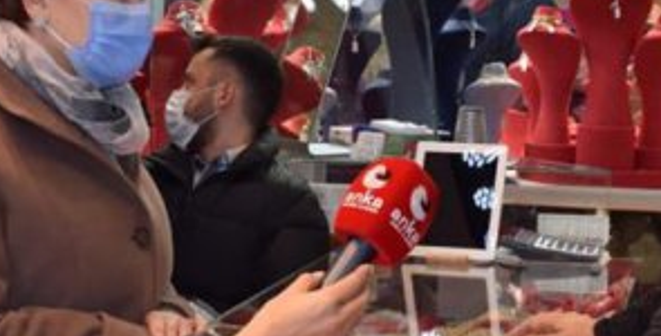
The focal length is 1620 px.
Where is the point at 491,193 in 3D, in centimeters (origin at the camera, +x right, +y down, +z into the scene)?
(38, 6, 381)

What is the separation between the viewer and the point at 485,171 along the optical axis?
151 inches

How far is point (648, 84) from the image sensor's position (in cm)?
480

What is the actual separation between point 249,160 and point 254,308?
937 mm

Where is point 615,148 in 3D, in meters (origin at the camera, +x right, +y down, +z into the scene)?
(0.84, -0.06, 4.77)

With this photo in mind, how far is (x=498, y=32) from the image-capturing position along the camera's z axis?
614 cm

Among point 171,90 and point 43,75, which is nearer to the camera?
point 43,75

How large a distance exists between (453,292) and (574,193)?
162 centimetres

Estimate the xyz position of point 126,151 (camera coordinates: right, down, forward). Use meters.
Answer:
(-0.31, -0.03, 2.46)

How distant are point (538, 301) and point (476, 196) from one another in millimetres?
775

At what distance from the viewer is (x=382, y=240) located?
2296 mm

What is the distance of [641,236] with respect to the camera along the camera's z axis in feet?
15.9

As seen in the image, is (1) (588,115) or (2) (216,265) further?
(1) (588,115)

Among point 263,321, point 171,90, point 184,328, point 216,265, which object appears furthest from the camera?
point 171,90

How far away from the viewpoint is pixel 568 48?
4810 millimetres

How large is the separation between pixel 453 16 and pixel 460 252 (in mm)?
1826

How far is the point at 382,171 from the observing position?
2.43 m

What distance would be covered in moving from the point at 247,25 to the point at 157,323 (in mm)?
2325

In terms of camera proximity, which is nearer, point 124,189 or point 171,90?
point 124,189

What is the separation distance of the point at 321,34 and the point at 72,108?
103 inches

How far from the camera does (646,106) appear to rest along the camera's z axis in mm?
4867

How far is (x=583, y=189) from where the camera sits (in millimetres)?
4693

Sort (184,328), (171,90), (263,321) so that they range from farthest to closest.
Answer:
(171,90) → (184,328) → (263,321)
